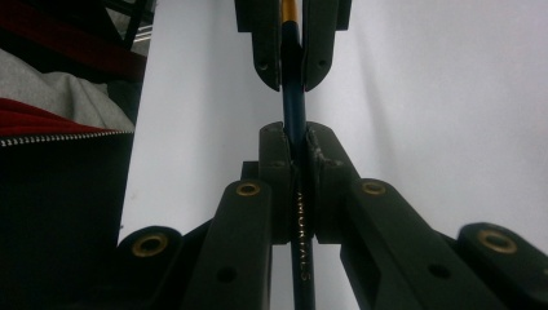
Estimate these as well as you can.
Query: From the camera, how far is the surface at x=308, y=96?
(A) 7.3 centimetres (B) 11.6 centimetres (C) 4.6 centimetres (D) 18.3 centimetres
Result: (D)
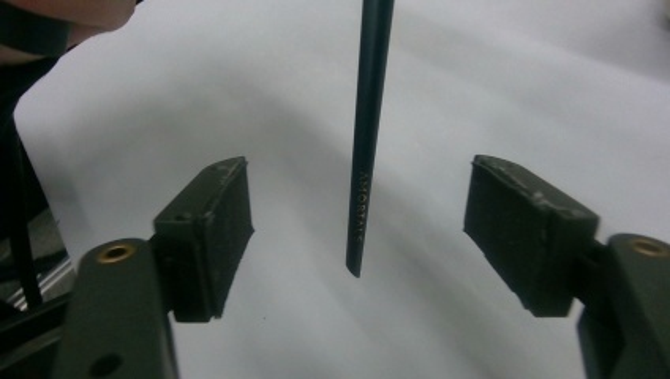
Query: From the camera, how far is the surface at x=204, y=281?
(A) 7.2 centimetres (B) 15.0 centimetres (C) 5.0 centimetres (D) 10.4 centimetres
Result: (A)
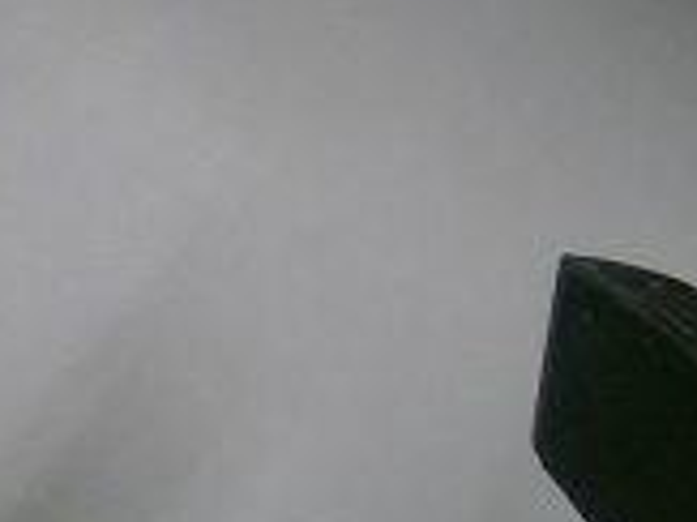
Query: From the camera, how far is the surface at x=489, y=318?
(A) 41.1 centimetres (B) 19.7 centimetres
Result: (B)
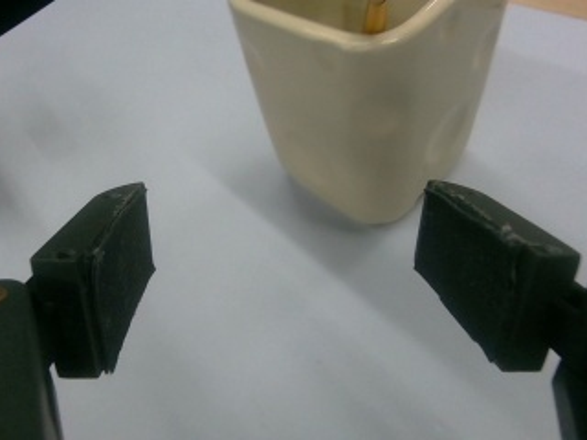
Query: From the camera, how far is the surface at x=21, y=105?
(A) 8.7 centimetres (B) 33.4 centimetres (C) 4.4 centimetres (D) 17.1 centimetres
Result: (B)
